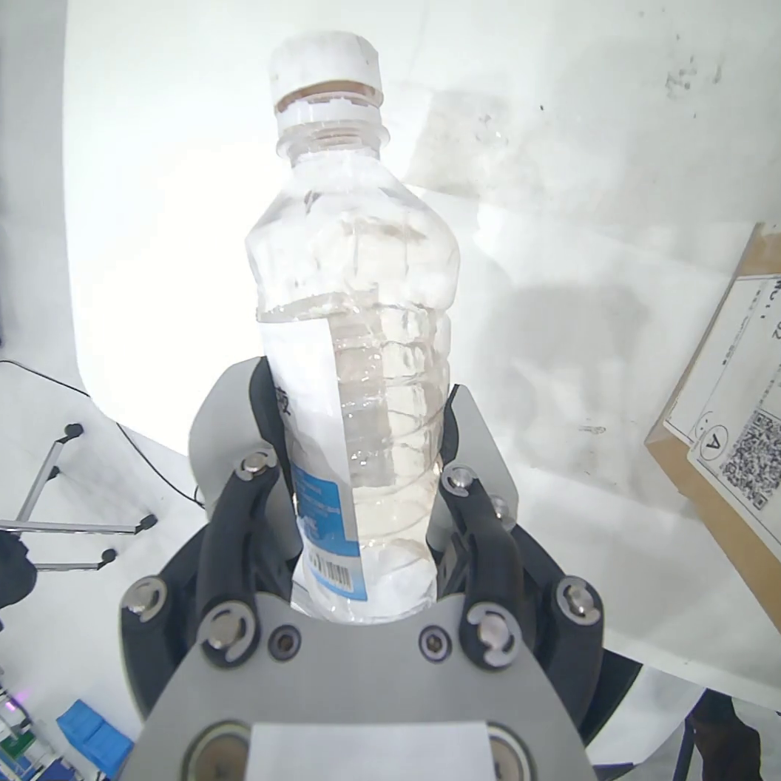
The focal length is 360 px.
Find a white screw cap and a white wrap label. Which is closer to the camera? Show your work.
White screw cap: pixel (325, 63), depth ≈ 8.5 cm
White wrap label: pixel (314, 472), depth ≈ 10.8 cm
Comparison: 8.5 < 10.8
Closer to the camera: white screw cap
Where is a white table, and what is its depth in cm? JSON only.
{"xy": [569, 222], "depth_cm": 16.9}
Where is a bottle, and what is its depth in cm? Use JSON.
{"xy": [356, 297], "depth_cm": 8.9}
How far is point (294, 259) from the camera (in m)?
0.089
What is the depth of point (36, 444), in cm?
156.4
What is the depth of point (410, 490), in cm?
11.4
